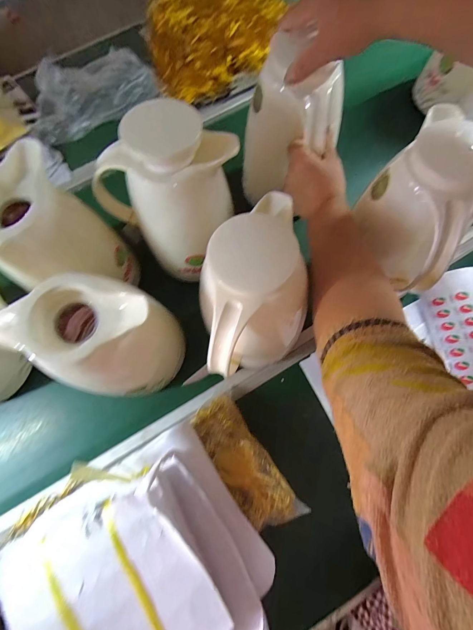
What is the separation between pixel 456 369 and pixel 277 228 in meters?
0.399

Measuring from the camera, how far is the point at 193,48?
64.1 centimetres

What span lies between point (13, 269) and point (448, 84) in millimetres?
826

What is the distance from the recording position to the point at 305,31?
0.335m

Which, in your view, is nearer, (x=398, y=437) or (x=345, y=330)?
(x=398, y=437)

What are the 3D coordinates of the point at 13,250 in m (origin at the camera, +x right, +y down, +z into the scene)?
(-0.259, -0.075, 0.329)

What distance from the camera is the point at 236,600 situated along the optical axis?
32.7 centimetres

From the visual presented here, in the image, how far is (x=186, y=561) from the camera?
312 mm

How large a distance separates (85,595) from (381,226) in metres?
0.562

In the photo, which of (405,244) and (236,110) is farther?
(236,110)

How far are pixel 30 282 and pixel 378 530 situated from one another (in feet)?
1.472

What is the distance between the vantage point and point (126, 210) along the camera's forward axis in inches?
17.78

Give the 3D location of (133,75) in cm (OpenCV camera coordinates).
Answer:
(-23.7, -55.3, 65.4)

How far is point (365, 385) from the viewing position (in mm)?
228

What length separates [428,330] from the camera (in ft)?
1.604

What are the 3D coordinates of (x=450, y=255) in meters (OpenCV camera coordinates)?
(0.240, -0.067, 0.316)

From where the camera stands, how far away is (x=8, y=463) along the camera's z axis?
476 mm

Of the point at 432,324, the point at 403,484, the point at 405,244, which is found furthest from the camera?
the point at 432,324

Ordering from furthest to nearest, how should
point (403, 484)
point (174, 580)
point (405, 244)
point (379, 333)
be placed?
1. point (405, 244)
2. point (174, 580)
3. point (379, 333)
4. point (403, 484)

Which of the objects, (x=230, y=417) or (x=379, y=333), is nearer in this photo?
(x=379, y=333)

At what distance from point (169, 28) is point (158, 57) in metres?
0.063

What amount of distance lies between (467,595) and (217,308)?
240mm

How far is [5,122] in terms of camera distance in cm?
56.3
